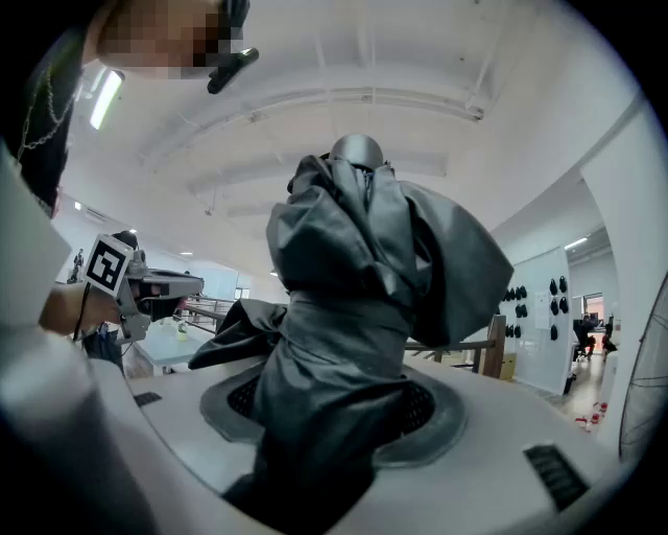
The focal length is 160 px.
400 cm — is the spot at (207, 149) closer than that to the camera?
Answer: yes
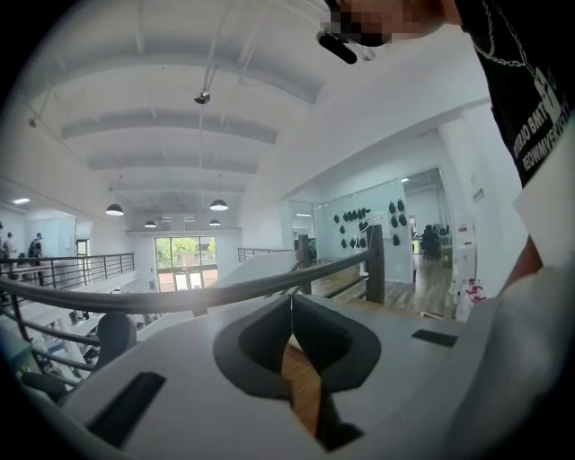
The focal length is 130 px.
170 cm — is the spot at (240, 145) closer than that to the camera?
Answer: no
